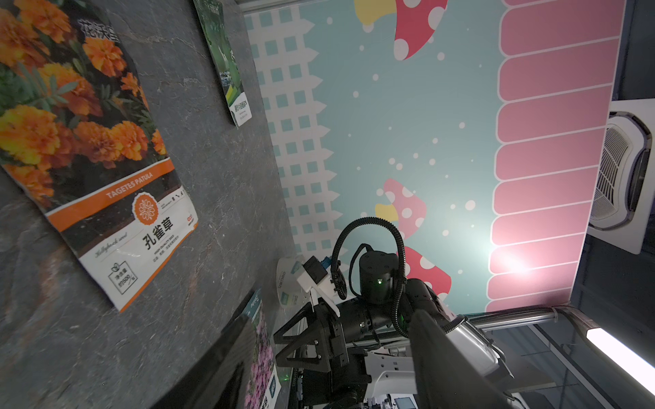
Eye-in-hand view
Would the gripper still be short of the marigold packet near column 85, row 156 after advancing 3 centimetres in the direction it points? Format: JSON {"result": true}
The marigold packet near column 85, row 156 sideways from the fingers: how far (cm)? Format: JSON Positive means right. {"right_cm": -15.1}
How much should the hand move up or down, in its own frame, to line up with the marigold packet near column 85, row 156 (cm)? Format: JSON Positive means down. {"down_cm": -4.6}
